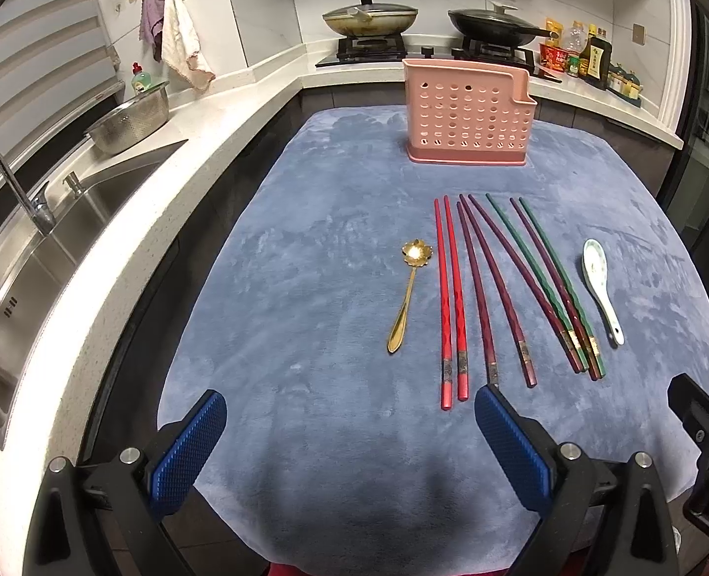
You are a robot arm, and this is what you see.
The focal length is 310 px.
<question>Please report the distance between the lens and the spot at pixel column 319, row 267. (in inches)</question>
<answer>11.9 in</answer>
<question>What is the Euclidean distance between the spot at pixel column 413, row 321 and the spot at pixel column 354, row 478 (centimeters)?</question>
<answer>13.6 cm</answer>
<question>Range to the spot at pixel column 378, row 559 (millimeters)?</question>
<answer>144 mm</answer>
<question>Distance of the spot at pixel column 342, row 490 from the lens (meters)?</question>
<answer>0.179 m</answer>
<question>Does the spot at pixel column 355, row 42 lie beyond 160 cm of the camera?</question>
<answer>no</answer>
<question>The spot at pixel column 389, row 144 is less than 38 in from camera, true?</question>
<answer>yes</answer>
